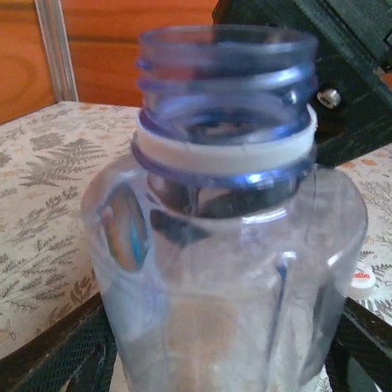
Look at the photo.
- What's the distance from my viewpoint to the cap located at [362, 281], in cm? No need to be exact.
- Roughly 23 centimeters.
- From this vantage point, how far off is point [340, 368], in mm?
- Maybe 74 millimeters.
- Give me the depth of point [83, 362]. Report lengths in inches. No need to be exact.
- Estimated at 3 inches.
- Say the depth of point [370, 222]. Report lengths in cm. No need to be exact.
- I'd say 31 centimeters.
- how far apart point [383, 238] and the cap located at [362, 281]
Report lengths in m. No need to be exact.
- ~0.09 meters
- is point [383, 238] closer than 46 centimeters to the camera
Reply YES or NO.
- YES
